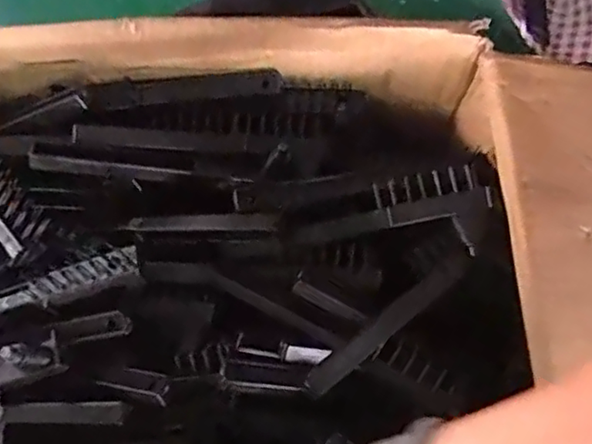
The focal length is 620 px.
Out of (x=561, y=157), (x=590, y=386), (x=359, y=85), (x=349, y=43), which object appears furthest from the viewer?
(x=359, y=85)

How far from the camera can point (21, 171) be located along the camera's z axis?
41.9 cm

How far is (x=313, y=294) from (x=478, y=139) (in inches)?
6.50

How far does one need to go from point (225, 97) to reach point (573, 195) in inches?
9.85

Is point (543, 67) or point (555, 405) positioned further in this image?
point (543, 67)

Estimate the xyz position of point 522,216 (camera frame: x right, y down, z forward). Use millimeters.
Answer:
(130, -3, 353)

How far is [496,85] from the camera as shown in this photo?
372 millimetres

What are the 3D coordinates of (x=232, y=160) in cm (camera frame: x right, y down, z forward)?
(-4.6, -4.4, 44.3)

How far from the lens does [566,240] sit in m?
0.36

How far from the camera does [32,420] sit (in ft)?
1.27

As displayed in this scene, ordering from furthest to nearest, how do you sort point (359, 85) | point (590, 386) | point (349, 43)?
point (359, 85) > point (349, 43) > point (590, 386)

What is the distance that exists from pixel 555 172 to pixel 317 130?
0.17 meters

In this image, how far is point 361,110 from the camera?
1.535 feet

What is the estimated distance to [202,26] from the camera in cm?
39.7

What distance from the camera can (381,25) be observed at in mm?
389

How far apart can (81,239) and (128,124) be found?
9.9cm

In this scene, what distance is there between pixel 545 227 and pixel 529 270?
28 millimetres

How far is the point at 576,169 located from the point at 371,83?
0.520ft

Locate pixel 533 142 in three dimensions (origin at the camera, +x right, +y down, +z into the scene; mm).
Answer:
(140, -47, 364)

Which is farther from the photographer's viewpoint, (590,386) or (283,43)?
(283,43)

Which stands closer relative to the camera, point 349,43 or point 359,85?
point 349,43

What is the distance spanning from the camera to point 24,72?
46.0 cm

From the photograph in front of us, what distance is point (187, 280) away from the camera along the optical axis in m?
0.43
